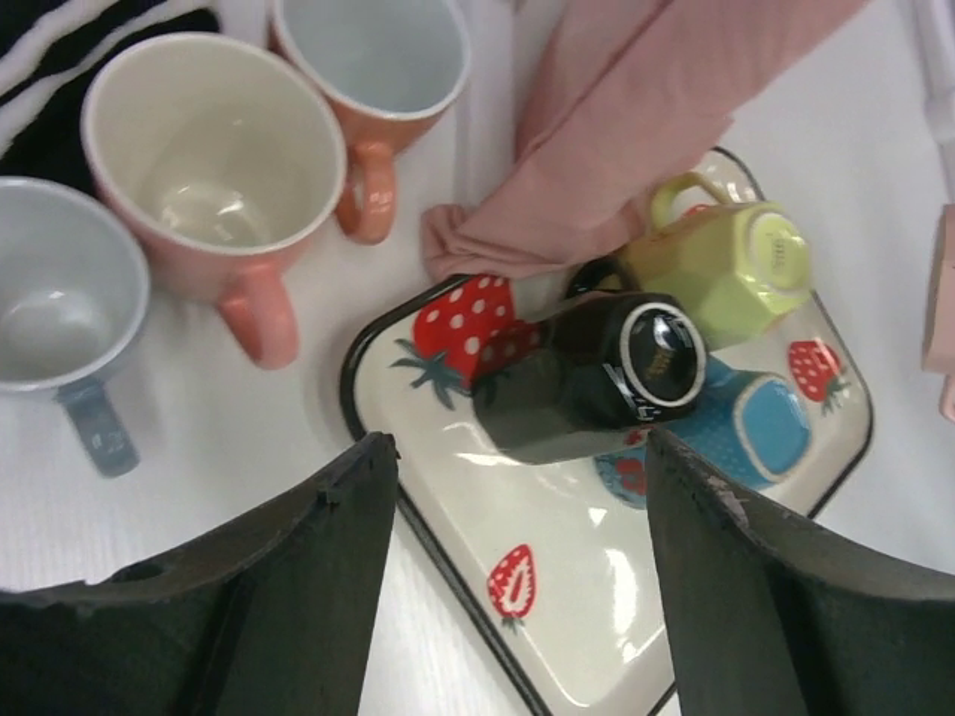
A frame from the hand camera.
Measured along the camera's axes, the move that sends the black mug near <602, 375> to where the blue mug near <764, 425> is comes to 8 centimetres to the right, 3 centimetres down and 4 centimetres forward.
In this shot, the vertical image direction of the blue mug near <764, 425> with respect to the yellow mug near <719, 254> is down.
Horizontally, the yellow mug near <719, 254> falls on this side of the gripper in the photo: right
